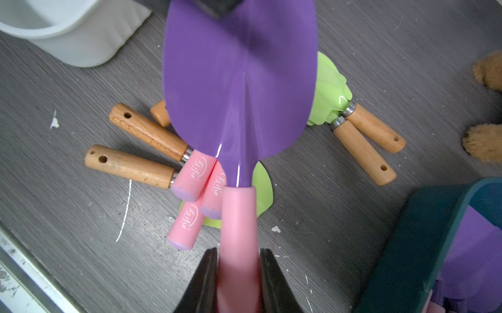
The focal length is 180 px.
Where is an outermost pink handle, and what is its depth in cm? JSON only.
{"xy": [238, 285], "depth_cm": 7.3}
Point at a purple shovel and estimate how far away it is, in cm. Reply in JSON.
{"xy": [241, 61], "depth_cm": 7.7}
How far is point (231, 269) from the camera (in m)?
0.075
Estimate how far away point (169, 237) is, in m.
0.150
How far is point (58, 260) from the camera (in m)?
0.183
